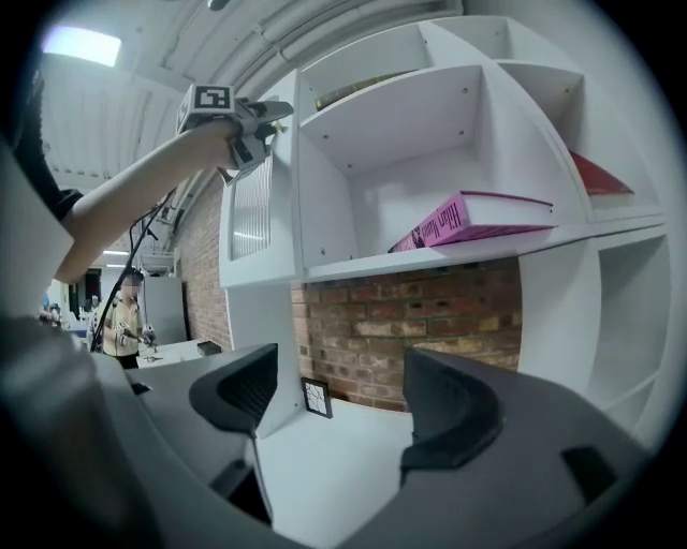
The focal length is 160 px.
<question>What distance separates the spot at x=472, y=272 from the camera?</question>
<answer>Estimated at 372 mm.</answer>
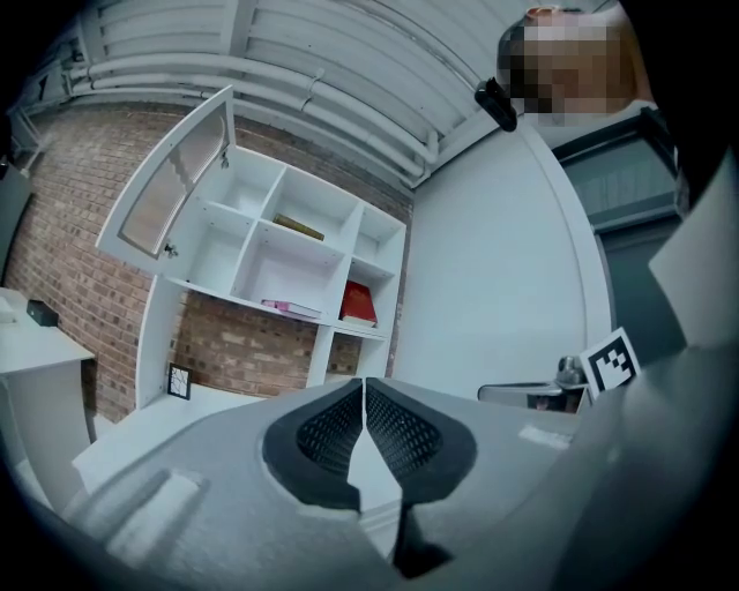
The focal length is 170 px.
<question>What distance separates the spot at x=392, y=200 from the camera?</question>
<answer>Estimated at 1406 mm.</answer>
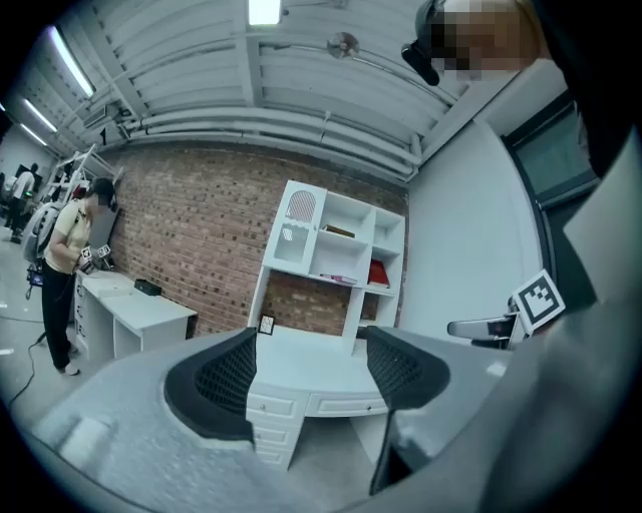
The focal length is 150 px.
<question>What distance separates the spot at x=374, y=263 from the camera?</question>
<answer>Estimated at 1252 mm.</answer>
